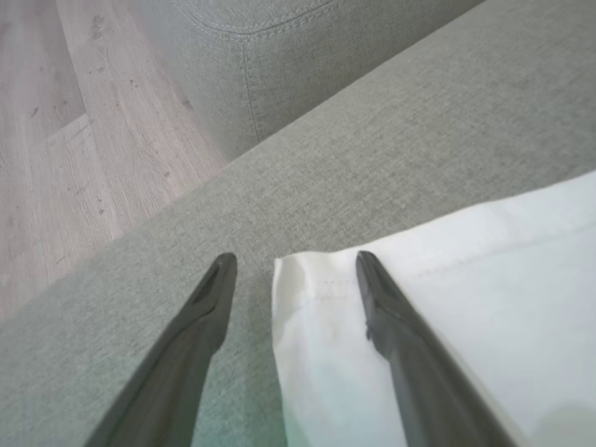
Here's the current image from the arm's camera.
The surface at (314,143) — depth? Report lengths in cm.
The surface at (314,143) sits about 14.7 cm away.
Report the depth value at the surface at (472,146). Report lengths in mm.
About 117 mm from the camera.
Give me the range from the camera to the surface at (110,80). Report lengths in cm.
Estimated at 81.0 cm.
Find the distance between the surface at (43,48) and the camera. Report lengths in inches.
The depth is 38.1 in.
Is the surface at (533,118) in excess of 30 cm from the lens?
Nope
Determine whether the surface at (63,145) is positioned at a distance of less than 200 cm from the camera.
Yep
